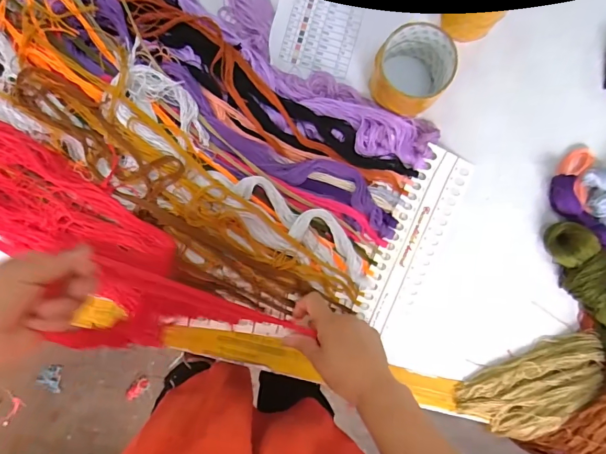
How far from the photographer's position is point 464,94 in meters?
0.525

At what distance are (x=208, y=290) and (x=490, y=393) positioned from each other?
1.218ft

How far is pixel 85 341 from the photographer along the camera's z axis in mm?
419

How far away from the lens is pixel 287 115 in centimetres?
48.2

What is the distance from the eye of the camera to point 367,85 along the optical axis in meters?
0.523

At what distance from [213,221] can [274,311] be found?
13.9 centimetres

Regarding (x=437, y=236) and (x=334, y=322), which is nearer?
(x=334, y=322)

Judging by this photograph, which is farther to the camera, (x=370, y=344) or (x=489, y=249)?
(x=489, y=249)

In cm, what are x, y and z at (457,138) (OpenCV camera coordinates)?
(19.4, -11.1, 51.9)

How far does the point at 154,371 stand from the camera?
3.823 feet

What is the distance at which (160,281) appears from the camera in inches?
19.56

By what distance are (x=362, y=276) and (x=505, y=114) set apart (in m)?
0.273

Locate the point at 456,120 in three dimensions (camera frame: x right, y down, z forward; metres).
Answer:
(0.193, -0.135, 0.522)

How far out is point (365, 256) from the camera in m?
0.516

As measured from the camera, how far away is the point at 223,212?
1.570ft

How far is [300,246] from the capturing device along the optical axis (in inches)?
19.64

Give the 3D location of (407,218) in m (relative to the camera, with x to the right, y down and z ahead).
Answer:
(0.131, -0.011, 0.521)

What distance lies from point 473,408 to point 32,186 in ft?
1.945

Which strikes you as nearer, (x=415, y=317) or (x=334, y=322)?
(x=334, y=322)

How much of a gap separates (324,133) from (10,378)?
1.210m

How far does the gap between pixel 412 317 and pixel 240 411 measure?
0.242 metres
